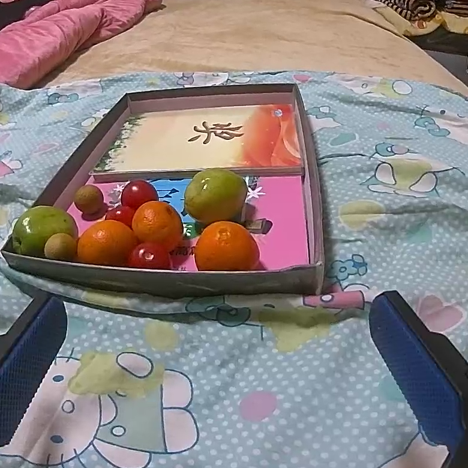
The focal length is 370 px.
<question>Tell me how far into the scene the light blue cartoon-print blanket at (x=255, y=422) sits, measured from the camera. In m, please.</question>
<answer>0.161m.</answer>
<question>Give me the width of the orange at (x=225, y=246), please. In m, please.</question>
<answer>0.038m.</answer>
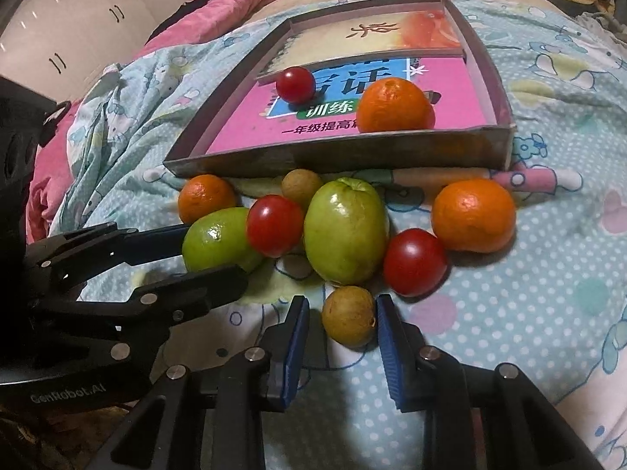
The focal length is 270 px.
<question>Tell me how far into the scene the red tomato at (x=415, y=266) sits, measured from the camera. In m, please.</question>
<answer>0.106m.</answer>
<question>Give me the width of the red tomato at (x=415, y=266), please. In m, please.</question>
<answer>0.029m.</answer>
